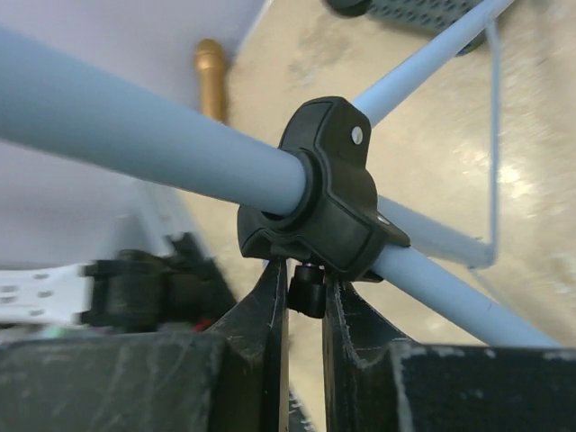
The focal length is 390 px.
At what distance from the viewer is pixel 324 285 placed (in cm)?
12.3

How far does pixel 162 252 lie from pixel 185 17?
349mm

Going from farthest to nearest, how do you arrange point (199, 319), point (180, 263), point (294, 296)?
point (180, 263), point (199, 319), point (294, 296)

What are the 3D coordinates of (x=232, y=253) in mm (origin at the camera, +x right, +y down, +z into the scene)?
(-72, 49, 516)

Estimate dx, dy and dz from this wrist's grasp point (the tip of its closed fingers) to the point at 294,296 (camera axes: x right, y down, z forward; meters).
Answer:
(-0.005, -0.002, -0.022)

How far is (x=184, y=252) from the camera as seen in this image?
1.860 feet

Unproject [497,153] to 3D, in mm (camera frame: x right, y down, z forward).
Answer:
(167, -50, 302)

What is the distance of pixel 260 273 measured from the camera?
47.2 centimetres

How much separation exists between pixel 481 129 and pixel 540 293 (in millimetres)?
139

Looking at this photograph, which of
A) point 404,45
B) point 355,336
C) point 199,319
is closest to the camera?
point 355,336

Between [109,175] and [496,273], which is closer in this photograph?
[496,273]

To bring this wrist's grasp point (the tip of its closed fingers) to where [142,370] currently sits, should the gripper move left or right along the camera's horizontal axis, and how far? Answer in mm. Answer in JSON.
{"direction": "left", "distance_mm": 19}

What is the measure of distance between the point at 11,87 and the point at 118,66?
1.857 feet

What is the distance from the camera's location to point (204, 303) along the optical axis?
485 mm

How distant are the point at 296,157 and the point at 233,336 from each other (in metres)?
0.055

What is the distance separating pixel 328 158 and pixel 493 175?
0.241 m

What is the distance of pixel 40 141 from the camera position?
0.240 feet

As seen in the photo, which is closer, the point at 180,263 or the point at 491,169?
the point at 491,169

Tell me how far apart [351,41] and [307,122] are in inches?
13.97

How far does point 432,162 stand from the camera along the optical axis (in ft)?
1.123

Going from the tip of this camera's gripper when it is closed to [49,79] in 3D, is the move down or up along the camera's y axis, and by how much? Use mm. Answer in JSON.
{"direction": "up", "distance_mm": 52}

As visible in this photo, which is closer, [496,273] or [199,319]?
[496,273]

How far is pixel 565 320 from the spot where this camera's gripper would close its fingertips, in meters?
0.217

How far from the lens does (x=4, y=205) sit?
606 millimetres

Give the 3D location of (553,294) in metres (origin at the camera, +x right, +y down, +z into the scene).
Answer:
(0.188, 0.056, 0.262)

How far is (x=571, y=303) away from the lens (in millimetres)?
254

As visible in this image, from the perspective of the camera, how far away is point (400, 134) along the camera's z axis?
370 millimetres
